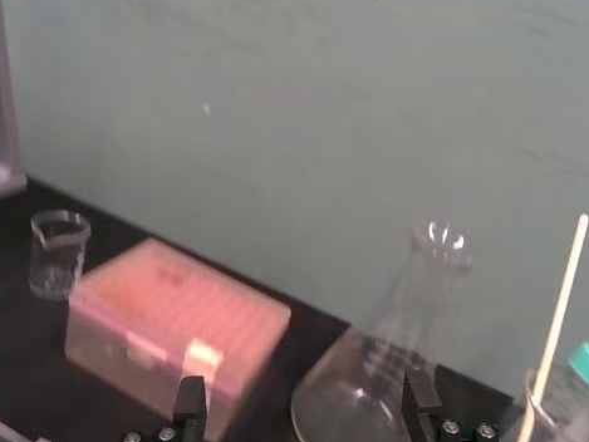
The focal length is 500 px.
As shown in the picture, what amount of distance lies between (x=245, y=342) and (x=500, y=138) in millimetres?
439

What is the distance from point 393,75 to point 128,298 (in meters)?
0.441

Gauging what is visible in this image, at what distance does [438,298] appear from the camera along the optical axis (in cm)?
26.5

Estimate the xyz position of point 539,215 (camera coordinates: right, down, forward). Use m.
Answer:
(0.297, -0.007, 0.609)

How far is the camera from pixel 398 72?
0.601 meters

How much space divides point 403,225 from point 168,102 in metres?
0.372

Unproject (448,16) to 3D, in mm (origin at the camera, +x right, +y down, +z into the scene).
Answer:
(176, -234, 567)

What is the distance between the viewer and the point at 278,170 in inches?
27.06

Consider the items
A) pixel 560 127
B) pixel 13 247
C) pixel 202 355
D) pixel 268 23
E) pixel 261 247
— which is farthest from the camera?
pixel 261 247

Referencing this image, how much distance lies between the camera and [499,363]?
2.250 feet

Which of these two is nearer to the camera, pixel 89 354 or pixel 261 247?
pixel 89 354

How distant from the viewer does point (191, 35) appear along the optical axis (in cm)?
66.0

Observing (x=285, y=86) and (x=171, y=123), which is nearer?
(x=285, y=86)

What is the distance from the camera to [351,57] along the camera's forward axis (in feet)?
2.004

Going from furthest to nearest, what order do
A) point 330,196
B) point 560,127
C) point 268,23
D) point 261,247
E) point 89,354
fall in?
point 261,247
point 330,196
point 268,23
point 560,127
point 89,354

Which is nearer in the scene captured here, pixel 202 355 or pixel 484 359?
pixel 202 355

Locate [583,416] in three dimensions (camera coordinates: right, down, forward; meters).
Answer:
(0.151, 0.102, 0.264)

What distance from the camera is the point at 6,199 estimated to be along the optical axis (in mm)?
439

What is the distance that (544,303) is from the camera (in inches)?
25.18

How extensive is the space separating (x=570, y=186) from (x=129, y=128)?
1.964 ft

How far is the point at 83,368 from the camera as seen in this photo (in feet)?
0.992

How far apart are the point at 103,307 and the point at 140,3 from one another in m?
0.530

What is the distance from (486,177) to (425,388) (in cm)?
49.6
